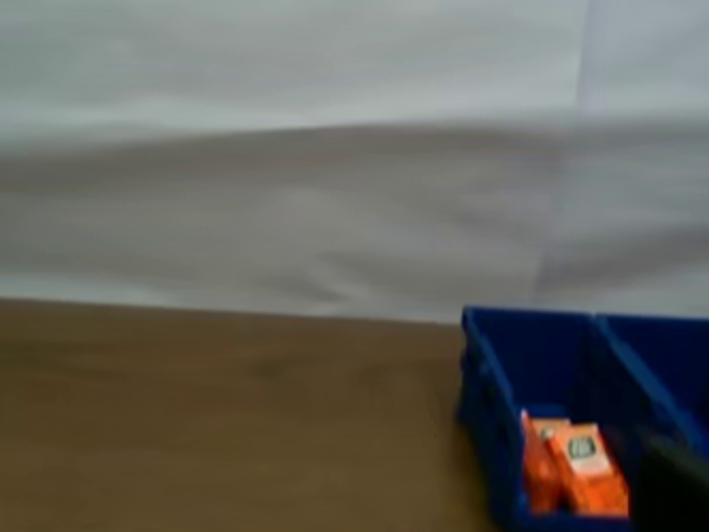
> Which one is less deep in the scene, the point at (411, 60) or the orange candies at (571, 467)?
The orange candies at (571, 467)
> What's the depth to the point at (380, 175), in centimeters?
61.2 centimeters
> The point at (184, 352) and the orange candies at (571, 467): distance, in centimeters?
31.7 centimeters
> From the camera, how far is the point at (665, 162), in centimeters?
61.8 centimeters
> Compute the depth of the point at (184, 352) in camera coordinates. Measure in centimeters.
58.7 centimeters
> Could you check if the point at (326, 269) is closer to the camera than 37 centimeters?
No
